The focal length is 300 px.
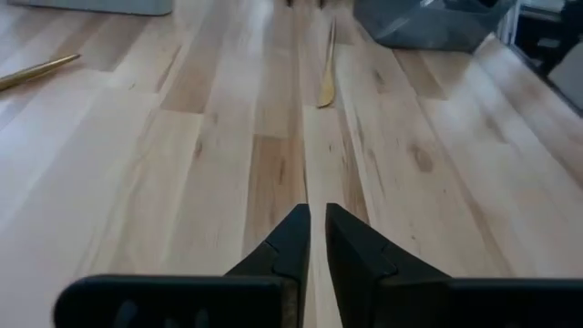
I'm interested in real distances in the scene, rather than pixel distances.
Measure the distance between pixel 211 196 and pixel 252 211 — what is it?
3.1cm

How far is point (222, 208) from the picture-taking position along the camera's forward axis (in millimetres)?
200

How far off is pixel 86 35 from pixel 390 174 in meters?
0.337

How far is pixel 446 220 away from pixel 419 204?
0.022 metres

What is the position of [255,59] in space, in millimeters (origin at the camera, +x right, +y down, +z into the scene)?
(-43, -121, 333)

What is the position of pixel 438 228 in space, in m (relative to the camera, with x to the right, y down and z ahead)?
(0.108, 0.046, 0.218)

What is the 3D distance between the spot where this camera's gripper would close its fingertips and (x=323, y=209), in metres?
0.104

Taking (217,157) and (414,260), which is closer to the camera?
(414,260)

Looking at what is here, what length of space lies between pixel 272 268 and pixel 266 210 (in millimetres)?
145

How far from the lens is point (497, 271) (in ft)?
0.663

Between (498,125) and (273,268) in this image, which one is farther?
(498,125)

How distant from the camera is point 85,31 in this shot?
0.313 metres

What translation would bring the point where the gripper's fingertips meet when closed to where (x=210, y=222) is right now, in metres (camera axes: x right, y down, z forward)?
(-0.063, 0.017, 0.081)

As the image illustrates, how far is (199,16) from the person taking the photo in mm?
378

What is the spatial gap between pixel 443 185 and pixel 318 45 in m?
0.236

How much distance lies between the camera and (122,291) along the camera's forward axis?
3.4 centimetres

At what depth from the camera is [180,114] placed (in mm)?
253

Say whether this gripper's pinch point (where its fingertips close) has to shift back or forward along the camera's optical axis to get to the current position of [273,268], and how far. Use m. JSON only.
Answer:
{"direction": "back", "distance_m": 0.049}

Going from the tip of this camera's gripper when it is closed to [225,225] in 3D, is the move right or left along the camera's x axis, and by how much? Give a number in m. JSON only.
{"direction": "left", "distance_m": 0.054}

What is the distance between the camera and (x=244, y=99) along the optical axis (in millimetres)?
281

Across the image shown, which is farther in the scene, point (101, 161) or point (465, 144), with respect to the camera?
point (465, 144)

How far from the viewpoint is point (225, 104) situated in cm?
27.2

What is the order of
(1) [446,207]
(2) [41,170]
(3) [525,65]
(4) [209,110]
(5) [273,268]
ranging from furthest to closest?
(3) [525,65] → (4) [209,110] → (1) [446,207] → (2) [41,170] → (5) [273,268]

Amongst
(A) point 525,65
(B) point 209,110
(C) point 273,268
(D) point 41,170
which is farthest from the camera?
(A) point 525,65

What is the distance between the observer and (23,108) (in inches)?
8.98

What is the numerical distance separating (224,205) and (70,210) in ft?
0.306

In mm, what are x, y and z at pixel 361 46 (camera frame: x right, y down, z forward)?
(92, -162, 398)
